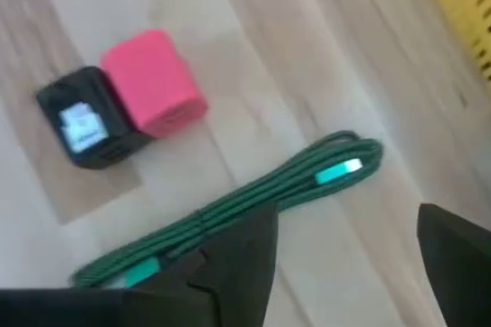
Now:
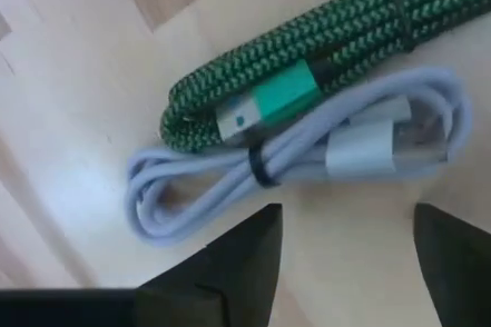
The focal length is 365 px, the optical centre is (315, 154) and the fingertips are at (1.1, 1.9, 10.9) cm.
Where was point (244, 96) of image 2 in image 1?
[119, 275]
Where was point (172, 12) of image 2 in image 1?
[76, 216]
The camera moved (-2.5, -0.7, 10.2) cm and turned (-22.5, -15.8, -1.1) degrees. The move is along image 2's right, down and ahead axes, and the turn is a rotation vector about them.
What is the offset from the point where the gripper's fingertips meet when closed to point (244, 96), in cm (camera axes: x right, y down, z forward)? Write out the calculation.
Same point in image 1: (119, 275)
Lens distortion: too large to triangulate
Estimated depth ≈ 9.6 cm
Right of the camera = (x − centre x) × depth ÷ focal length = (244 − 315) × 9.6 ÷ 365 = -1.9 cm
Down from the camera = (y − centre y) × depth ÷ focal length = (96 − 154) × 9.6 ÷ 365 = -1.5 cm
From the fingertips = (right, down, depth) − fingertips = (-1.9, -1.5, 9.6) − (1.1, 1.9, 10.9) = (-3.0, -3.4, -1.3) cm
Would closing now pinch that exact spot? no
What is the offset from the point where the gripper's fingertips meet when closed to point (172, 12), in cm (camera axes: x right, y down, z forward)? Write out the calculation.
Same point in image 1: (76, 216)
Lens distortion: small
Corrected for the turn = (76, 216) rotated by (22.5, 15.8, 1.1) degrees = (199, 68)
Shift in y = 68 − 12 = 56 px
Pixels from centre = 68 − 154 = -86 px
Depth = (focal length × move down − pixels from centre × move ahead) ÷ shift = (365 × (-0.7) − (-86) × 10.2) ÷ 56 = (-255.5 − (-877.2)) ÷ 56 = 621.7 ÷ 56 = 11.1 cm
Right of the camera = (x − centre x) × depth ÷ focal length = (172 − 315) × 11.1 ÷ 365 = -4.3 cm
Down from the camera = (y − centre y) × depth ÷ focal length = (12 − 154) × 11.1 ÷ 365 = -4.3 cm
From the fingertips = (right, down, depth) − fingertips = (-4.3, -4.3, 11.1) − (1.1, 1.9, 10.9) = (-5.4, -6.2, 0.2) cm
Would closing now pinch that exact spot? no
